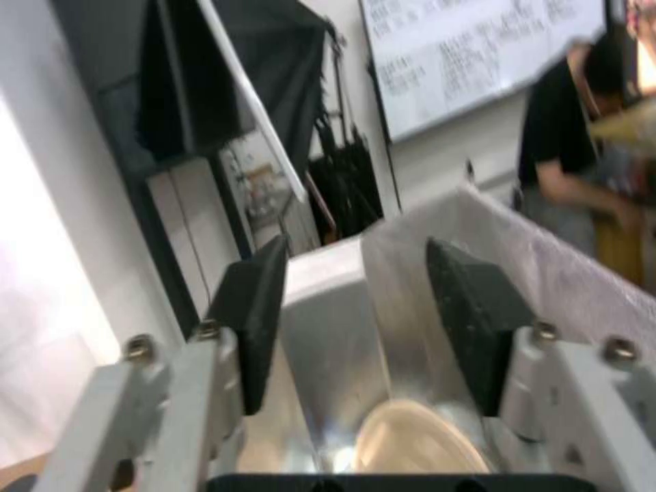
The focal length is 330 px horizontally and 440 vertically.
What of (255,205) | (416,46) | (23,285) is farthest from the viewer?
(416,46)

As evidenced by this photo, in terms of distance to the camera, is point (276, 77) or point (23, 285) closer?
point (23, 285)

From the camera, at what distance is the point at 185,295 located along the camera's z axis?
90.6 cm

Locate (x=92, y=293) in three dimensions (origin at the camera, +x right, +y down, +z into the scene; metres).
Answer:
(-0.534, 0.072, 0.742)

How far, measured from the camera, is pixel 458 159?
8.861 feet

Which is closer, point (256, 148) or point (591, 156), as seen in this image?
point (591, 156)

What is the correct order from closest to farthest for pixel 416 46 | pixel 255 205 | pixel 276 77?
pixel 276 77 < pixel 255 205 < pixel 416 46

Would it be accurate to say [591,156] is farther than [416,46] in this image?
No

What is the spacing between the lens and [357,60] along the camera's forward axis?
7.766 feet

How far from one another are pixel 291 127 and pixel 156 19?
0.473 meters

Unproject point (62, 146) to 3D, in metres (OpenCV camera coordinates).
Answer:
(-0.601, -0.176, 0.739)

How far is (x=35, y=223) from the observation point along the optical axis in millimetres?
687

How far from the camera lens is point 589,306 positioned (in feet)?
0.623

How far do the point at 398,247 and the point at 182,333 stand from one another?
0.780 m

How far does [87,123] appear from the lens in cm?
81.4

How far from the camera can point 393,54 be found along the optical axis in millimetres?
2256

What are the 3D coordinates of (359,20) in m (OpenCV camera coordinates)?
(0.207, -1.203, 2.293)

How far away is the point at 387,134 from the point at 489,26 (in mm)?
855

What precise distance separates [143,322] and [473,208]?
85.2 cm

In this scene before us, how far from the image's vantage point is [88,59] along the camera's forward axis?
739 millimetres

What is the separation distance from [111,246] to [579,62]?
1708 millimetres

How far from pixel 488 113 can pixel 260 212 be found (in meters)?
1.925

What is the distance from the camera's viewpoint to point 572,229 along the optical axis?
139.4 centimetres
